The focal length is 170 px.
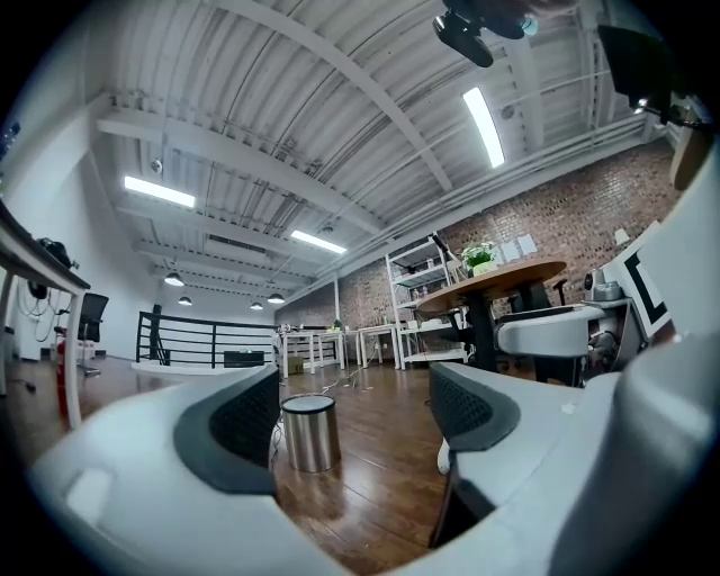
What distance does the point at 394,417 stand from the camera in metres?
0.94

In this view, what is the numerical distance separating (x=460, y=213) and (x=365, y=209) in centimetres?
184.5

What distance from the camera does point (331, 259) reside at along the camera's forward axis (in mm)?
4782

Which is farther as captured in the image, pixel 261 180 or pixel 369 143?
pixel 261 180

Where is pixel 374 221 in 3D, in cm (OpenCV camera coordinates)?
(30.6, -128.7, 333.4)

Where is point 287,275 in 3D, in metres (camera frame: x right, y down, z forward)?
(-2.456, -0.307, 5.566)

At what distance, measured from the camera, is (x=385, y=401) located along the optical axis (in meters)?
1.26

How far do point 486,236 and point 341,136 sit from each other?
2709 millimetres

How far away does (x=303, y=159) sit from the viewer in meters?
2.07

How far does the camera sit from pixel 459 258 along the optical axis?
2.71 metres

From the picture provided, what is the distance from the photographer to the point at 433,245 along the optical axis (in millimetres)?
2599

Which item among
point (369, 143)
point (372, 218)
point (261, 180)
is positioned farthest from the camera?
point (372, 218)

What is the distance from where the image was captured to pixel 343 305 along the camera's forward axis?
4645 millimetres

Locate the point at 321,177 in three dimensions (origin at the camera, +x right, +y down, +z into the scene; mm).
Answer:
(-608, -1723, 2439)

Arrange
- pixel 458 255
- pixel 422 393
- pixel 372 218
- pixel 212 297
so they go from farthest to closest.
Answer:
1. pixel 212 297
2. pixel 372 218
3. pixel 458 255
4. pixel 422 393

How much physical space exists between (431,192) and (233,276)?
252.33 inches

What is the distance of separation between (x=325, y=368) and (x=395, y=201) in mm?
3650

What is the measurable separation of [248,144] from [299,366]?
3.77 meters

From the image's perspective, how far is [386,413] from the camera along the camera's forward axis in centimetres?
102.3

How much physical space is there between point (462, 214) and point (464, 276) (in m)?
1.19

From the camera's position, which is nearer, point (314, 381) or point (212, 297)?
point (314, 381)

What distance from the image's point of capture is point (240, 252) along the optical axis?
3.46 m
